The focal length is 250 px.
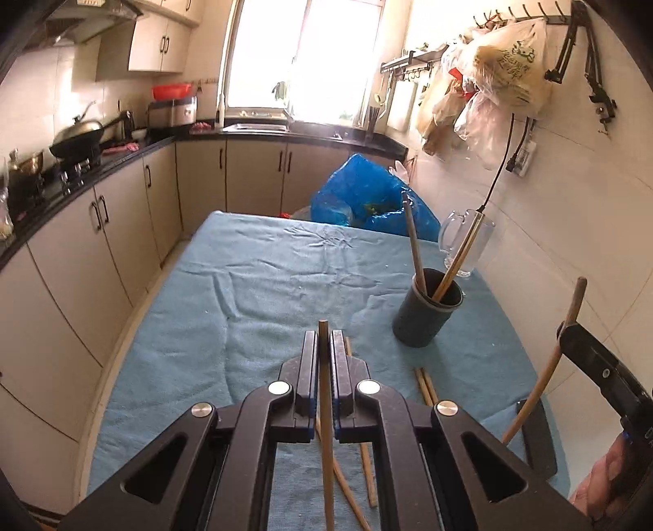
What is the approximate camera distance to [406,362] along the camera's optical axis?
0.340m

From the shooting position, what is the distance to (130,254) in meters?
0.981

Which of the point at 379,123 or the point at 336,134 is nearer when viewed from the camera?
the point at 336,134

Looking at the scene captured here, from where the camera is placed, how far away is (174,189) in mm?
1354

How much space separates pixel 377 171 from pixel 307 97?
135.2 cm

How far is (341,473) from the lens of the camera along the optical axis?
0.205 m

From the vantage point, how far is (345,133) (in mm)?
1676

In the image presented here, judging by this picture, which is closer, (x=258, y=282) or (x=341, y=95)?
(x=258, y=282)

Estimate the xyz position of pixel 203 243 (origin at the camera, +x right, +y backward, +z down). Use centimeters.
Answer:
(-24.9, -47.2, -6.2)

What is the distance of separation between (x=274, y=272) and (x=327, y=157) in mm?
1141

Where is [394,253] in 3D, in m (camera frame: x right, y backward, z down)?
(0.162, -0.567, -0.046)

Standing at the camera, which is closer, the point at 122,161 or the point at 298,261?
the point at 298,261

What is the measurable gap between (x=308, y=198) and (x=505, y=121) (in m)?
1.196

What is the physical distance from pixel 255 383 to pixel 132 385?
166 mm

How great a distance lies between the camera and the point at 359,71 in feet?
4.831

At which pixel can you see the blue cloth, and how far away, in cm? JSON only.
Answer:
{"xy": [245, 286], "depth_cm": 40.4}

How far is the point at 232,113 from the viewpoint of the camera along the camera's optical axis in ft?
5.324

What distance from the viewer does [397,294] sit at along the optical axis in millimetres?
458
